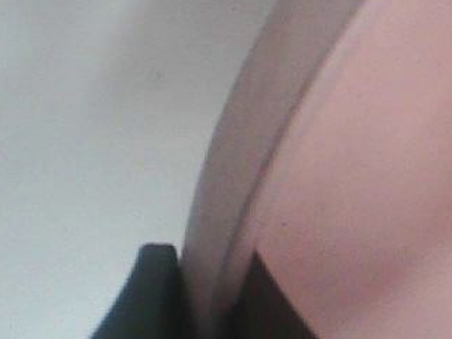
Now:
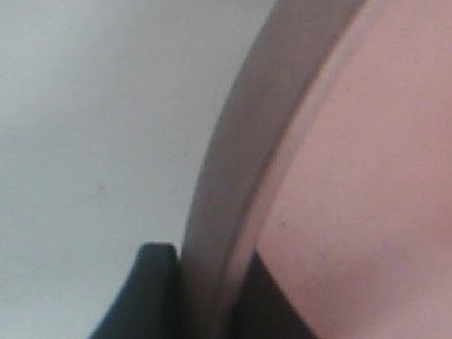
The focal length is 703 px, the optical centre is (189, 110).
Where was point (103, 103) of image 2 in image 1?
out of view
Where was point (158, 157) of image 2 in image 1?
[192, 28]
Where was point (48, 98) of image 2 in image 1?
[48, 8]
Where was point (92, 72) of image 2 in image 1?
out of view
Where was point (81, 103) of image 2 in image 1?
[84, 2]
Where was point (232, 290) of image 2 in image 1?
on the gripper
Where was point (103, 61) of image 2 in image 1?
out of view
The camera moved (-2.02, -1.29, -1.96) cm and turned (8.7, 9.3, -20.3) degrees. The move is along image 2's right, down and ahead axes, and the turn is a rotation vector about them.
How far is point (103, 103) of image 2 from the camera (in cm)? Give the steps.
In image 1: out of view, so can't triangulate
Depth by eye ≈ 21.3 cm
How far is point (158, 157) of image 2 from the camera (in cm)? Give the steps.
In image 1: (192, 28)
Lens distortion: small
Without the rotation = (192, 28) rotated by (-8.7, -9.3, 20.3) degrees = (89, 119)
Shift in x = 89 − 158 = -69 px
Pixels from centre = 89 − 189 = -100 px
Depth = (focal length × move right − pixels from centre × move ahead) / shift = (703 × (-2.02) − (-100) × (-1.96)) / (-69) = (-1420.06 − 196) / (-69) = -1616.06 / (-69) = 23.4 cm
